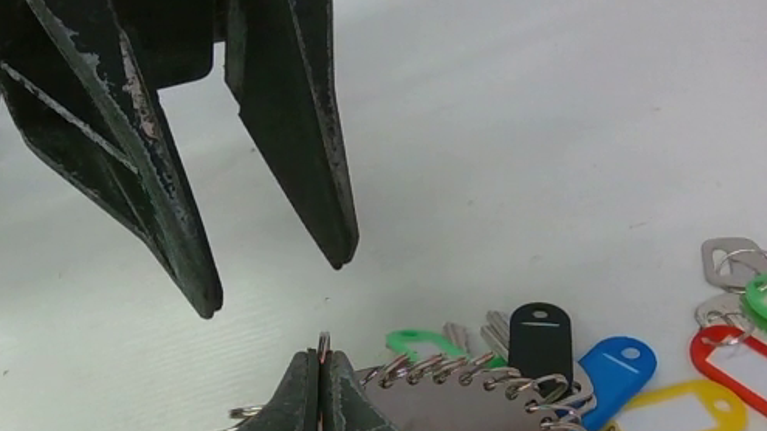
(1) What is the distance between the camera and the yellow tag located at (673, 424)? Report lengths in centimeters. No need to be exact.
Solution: 20
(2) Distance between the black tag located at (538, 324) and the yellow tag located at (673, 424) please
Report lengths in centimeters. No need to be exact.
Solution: 6
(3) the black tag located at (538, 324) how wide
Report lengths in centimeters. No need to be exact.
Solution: 2
